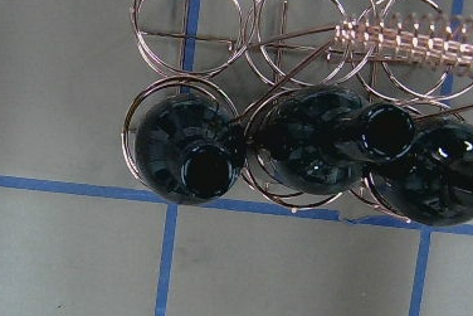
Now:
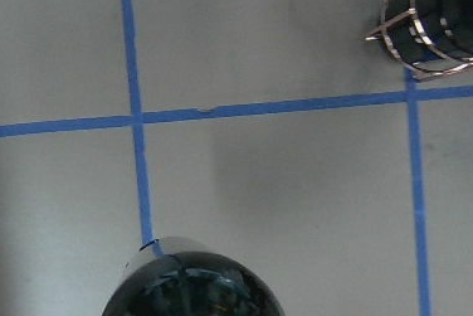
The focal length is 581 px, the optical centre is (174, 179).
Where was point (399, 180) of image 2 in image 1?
[146, 276]
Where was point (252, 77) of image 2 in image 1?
[20, 151]
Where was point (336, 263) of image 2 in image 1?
out of view
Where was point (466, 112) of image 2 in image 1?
[220, 224]
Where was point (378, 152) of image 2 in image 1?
[130, 246]
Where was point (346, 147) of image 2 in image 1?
[101, 236]
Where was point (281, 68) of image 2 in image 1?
[50, 148]
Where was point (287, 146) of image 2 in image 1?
[44, 224]
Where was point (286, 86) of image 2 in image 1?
[52, 166]
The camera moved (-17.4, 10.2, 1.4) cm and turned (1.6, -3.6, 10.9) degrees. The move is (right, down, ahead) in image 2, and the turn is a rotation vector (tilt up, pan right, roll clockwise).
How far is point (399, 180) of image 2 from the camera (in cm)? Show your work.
Match in image 1: (146, 276)
Lens distortion: small
Corrected for the turn = (146, 276) rotated by (-1.6, 3.6, -10.9) degrees = (203, 293)
Disparity in x = 203 − 399 = -196 px
Pixels from centre = 203 − 174 = 29 px
Depth = (focal length × move right − pixels from centre × move ahead) ÷ disparity = (581 × (-17.4) − 29 × 1.4) ÷ (-196) = (-10109.4 − 40.6) ÷ (-196) = -10150 ÷ (-196) = 51.8 cm
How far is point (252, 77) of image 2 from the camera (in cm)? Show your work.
Match in image 1: (20, 151)
Lens distortion: small
Corrected for the turn = (20, 151) rotated by (-1.6, 3.6, -10.9) degrees = (57, 193)
Disparity in x = 57 − 252 = -195 px
Pixels from centre = 57 − 174 = -117 px
Depth = (focal length × move right − pixels from centre × move ahead) ÷ disparity = (581 × (-17.4) − (-117) × 1.4) ÷ (-195) = (-10109.4 − (-163.8)) ÷ (-195) = -9945.6 ÷ (-195) = 51.0 cm
